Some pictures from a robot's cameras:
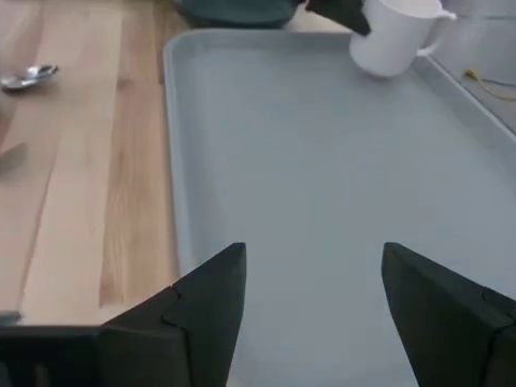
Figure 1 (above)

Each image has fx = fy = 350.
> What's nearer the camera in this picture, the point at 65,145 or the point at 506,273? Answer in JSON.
{"value": "point at 506,273"}
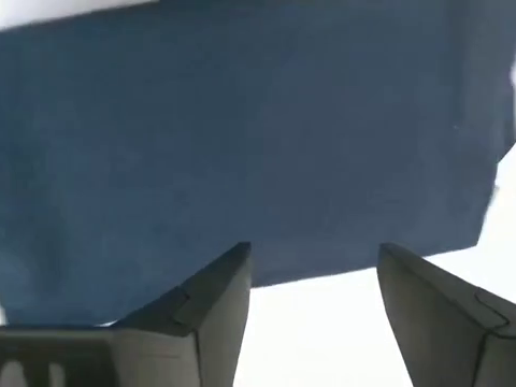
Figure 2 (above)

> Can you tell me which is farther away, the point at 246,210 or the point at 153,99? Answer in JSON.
{"value": "point at 246,210"}
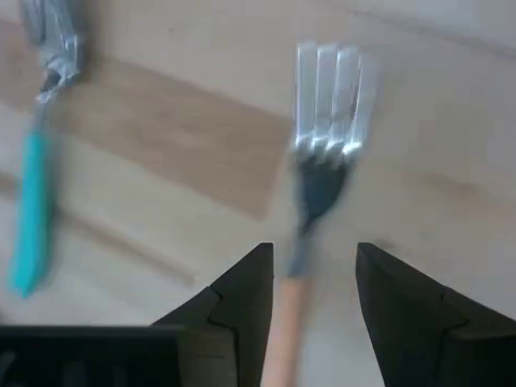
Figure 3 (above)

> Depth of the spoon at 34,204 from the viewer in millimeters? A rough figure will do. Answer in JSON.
{"value_mm": 203}
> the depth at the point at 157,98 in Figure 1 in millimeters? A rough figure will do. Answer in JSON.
{"value_mm": 385}
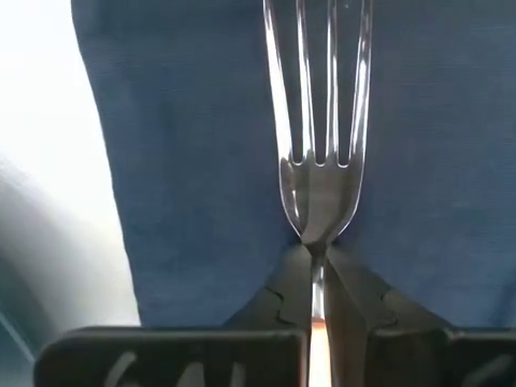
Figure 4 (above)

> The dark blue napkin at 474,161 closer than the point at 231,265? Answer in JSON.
{"value": true}
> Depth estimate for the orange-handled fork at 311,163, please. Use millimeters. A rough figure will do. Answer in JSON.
{"value_mm": 100}
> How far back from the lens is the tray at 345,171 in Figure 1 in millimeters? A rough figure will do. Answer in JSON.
{"value_mm": 327}
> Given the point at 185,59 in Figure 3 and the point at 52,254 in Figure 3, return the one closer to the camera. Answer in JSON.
{"value": "point at 185,59 in Figure 3"}
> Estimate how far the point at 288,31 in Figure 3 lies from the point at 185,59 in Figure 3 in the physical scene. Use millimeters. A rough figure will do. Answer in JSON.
{"value_mm": 48}
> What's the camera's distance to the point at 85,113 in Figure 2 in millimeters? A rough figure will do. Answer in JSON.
{"value_mm": 141}
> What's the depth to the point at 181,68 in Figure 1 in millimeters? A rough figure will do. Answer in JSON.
{"value_mm": 415}
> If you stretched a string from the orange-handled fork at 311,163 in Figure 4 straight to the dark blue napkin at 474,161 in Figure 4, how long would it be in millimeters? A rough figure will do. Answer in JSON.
{"value_mm": 46}
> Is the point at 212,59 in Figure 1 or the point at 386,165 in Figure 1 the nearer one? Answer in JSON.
{"value": "point at 386,165 in Figure 1"}
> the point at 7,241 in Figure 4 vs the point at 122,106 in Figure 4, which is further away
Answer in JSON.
{"value": "point at 7,241 in Figure 4"}
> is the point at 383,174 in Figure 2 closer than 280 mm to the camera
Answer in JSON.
{"value": true}
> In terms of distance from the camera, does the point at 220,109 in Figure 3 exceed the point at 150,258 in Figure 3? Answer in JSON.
{"value": false}
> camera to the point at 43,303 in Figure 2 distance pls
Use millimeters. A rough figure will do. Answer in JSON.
{"value_mm": 177}
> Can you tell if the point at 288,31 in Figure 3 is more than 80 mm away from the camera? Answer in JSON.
{"value": true}
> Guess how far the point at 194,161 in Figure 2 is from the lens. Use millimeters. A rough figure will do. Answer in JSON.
{"value_mm": 153}
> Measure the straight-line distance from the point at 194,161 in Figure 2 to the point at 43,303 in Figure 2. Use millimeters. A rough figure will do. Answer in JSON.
{"value_mm": 106}
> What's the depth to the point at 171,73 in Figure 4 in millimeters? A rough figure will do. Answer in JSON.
{"value_mm": 97}
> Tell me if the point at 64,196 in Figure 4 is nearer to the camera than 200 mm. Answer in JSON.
{"value": true}
